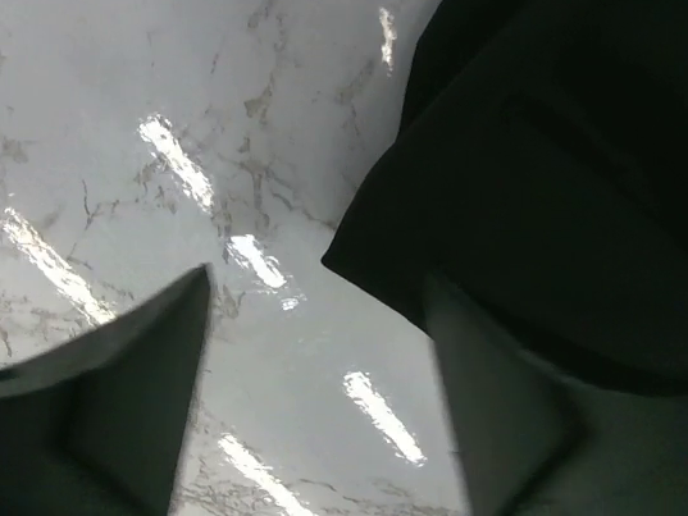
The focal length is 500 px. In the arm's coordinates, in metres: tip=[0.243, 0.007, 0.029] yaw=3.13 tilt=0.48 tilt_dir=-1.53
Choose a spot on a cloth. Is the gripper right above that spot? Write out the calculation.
Cloth: at (557, 170)
Going straight down, the gripper lands at: (318, 248)
Gap right in the picture ≈ 0.072 m
Gap up in the picture ≈ 0.030 m
Picture right, in the arm's axes = (cos(yaw), sin(yaw)) = (cos(3.13), sin(3.13)) = (-1.000, 0.012)
Picture up, in the arm's axes = (-sin(yaw), cos(yaw)) = (-0.012, -1.000)
Move = gap right × picture right + gap up × picture up = 0.072 × (-1.000, 0.012) + 0.030 × (-0.012, -1.000) = (-0.072, -0.029) m
Goal = tip + move = (0.243, 0.007) + (-0.072, -0.029) = (0.171, -0.022) m
Length of the move = √((-0.072)² + (-0.029)²) = 0.078 m
Lined up (within 0.02 m)? 0.078 ≥ 0.02, so no
